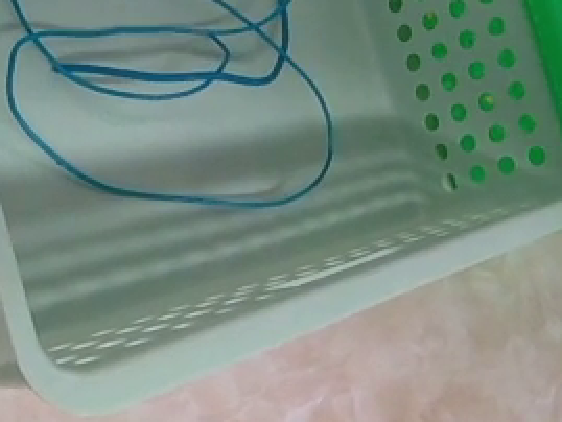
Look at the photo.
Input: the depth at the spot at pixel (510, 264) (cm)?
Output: 44.0
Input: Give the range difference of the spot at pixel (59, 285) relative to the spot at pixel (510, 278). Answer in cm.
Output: -16.6
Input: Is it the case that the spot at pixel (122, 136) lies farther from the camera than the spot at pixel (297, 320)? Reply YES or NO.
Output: YES.
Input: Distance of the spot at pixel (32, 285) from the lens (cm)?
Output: 26.4
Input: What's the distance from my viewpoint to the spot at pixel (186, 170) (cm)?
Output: 31.3
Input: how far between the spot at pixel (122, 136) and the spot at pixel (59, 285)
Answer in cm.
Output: 6.0
